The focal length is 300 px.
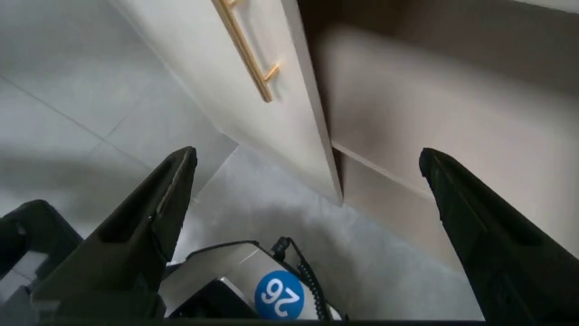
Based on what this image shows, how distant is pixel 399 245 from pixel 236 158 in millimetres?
554

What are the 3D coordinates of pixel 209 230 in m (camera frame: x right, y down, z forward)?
(-0.243, 0.215, 0.909)

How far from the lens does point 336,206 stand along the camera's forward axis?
835 mm

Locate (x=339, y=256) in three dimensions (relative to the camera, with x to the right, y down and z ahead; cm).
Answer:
(13.6, 25.5, 78.2)

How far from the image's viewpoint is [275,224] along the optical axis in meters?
0.863

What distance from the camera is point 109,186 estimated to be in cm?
69.4

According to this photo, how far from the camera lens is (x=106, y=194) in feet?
2.294

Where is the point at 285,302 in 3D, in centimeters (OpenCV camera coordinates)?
(-0.6, 26.6, 54.9)

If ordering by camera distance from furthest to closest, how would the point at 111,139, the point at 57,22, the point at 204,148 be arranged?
the point at 204,148
the point at 111,139
the point at 57,22

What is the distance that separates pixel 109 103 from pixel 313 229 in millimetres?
583

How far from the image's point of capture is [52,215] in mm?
465

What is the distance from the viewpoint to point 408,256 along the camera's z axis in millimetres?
734

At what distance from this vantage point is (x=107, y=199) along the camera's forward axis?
70.7cm

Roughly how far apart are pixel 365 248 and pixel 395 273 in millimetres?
92

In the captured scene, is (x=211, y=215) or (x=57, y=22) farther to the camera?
(x=211, y=215)

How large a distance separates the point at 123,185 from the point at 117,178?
0.095 ft

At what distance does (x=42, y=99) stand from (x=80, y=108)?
0.061 metres

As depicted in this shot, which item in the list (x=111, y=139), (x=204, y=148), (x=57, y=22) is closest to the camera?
(x=57, y=22)

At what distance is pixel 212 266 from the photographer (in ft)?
1.945

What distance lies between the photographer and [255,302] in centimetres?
55.5

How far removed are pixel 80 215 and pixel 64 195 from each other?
0.074m

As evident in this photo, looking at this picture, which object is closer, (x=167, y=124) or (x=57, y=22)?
(x=57, y=22)

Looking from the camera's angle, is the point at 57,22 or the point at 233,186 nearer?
the point at 57,22
